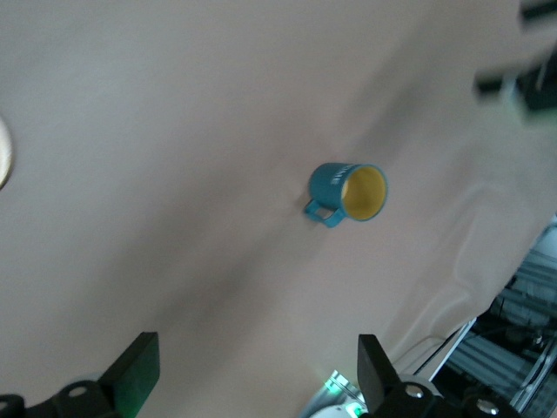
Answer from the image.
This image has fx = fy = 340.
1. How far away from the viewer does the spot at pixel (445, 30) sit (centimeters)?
Estimated at 60.2 cm.
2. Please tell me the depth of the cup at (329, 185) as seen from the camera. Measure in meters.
Close to 0.467 m.
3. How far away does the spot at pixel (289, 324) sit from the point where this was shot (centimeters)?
Maybe 56.5 cm.
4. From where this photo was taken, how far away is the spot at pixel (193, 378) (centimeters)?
Roughly 50.5 cm from the viewpoint.
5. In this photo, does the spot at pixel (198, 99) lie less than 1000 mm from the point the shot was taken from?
Yes.
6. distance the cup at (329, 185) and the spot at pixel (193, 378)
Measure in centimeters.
approx 35.2 cm
